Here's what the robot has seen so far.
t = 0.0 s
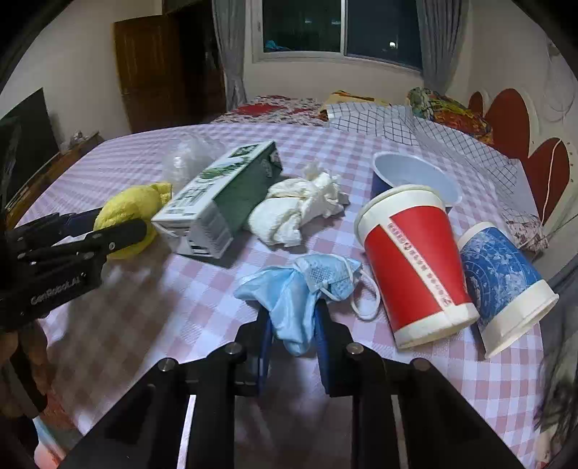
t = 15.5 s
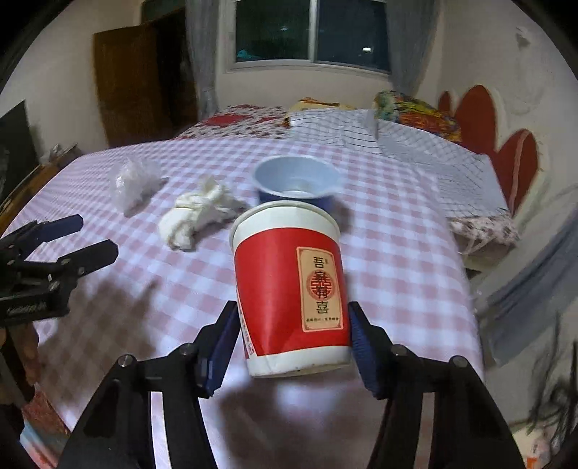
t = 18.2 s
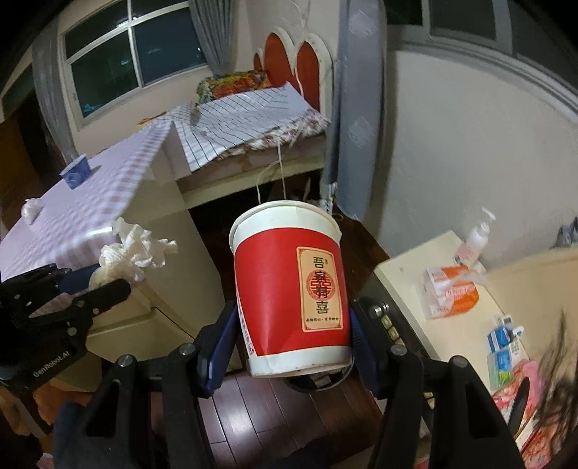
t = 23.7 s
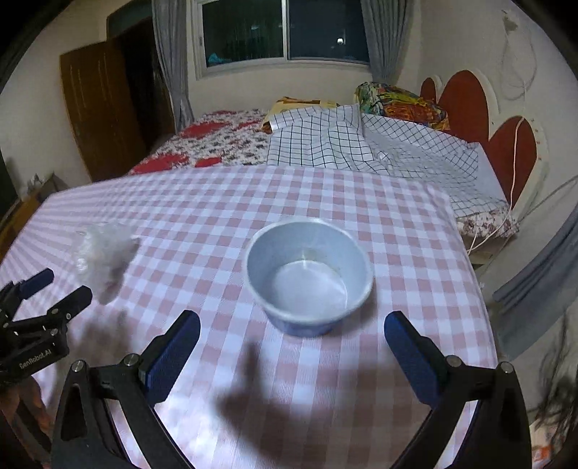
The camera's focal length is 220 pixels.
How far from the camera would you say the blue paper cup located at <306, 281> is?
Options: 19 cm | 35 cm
19 cm
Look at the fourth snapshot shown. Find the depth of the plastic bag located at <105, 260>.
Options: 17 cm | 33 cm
17 cm
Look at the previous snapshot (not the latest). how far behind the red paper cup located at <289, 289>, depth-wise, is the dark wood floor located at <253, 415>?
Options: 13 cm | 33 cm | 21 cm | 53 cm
53 cm
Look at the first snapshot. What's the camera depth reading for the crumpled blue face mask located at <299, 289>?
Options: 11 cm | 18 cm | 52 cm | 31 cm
11 cm
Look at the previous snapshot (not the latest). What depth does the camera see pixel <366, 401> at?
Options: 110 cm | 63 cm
63 cm
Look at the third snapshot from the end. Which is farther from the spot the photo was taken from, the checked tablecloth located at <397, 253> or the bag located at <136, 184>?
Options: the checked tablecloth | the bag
the bag
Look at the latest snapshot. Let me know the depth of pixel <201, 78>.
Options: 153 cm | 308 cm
153 cm
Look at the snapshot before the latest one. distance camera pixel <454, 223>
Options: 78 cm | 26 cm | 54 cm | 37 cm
54 cm
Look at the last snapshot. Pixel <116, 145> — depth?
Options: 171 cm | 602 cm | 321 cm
171 cm
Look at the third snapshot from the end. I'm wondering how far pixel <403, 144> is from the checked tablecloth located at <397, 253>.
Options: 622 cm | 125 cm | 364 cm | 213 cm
125 cm
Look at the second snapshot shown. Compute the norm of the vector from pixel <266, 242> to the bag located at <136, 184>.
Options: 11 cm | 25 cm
25 cm
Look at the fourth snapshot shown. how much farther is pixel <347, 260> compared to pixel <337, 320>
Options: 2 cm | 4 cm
4 cm
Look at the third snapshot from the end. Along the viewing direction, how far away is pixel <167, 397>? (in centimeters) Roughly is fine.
5 cm
